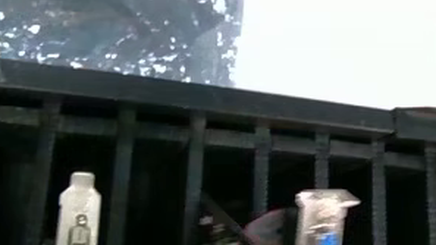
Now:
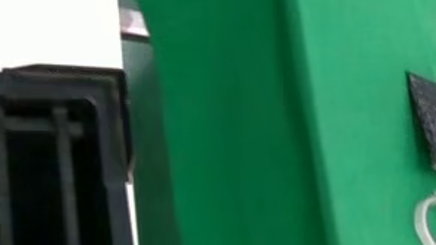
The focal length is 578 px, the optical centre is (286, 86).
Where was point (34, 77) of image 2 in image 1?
[419, 117]
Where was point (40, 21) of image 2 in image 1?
[378, 42]
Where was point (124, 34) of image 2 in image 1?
hidden
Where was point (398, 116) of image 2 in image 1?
out of view
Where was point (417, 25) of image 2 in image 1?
out of view
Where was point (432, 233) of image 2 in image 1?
out of view
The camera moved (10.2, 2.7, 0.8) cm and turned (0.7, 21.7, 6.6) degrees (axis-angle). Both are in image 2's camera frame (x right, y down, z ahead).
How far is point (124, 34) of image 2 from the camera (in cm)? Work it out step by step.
Same point in image 1: hidden, so can't triangulate
Depth by eye ≈ 141.4 cm
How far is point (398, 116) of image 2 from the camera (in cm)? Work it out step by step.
Same point in image 1: out of view, so can't triangulate
Depth by eye ≈ 88.2 cm
